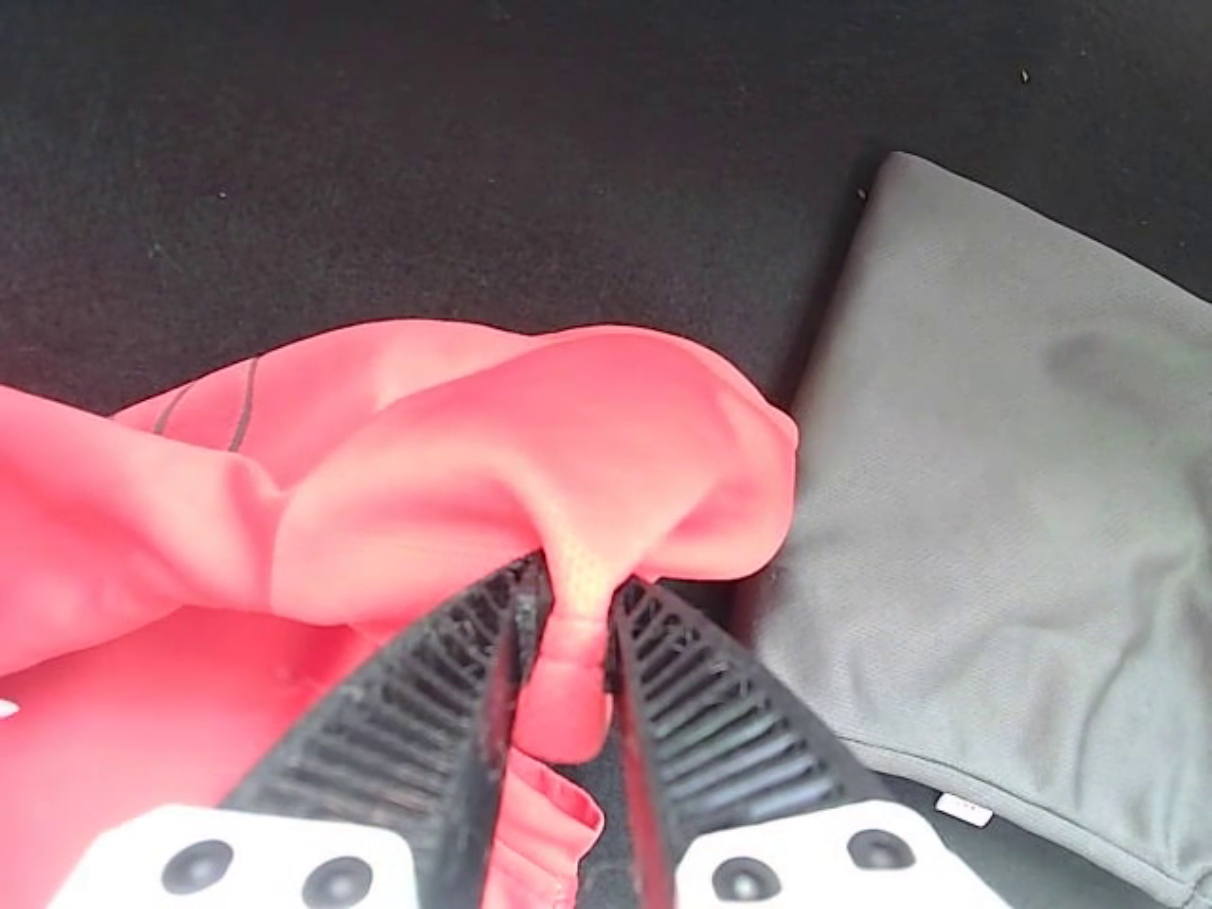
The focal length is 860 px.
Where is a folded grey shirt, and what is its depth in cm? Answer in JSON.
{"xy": [1004, 493], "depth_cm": 22.2}
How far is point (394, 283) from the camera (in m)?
0.23
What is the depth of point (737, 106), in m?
0.24
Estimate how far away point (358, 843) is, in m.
0.07
